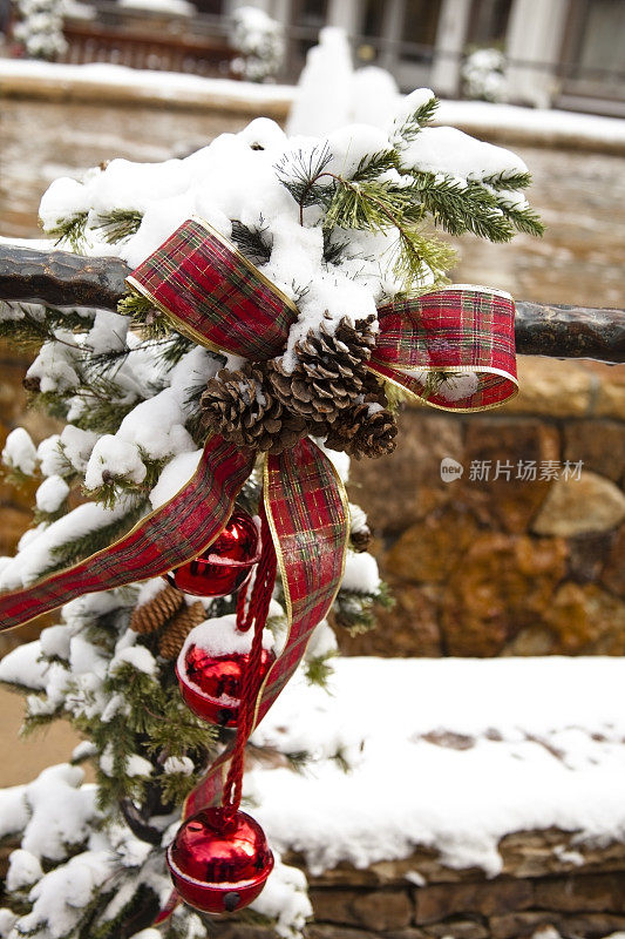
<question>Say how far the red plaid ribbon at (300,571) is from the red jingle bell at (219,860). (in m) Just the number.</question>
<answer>0.244</answer>
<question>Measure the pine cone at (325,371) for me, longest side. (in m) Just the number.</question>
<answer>0.079</answer>
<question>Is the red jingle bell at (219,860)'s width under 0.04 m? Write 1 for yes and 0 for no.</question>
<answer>0</answer>
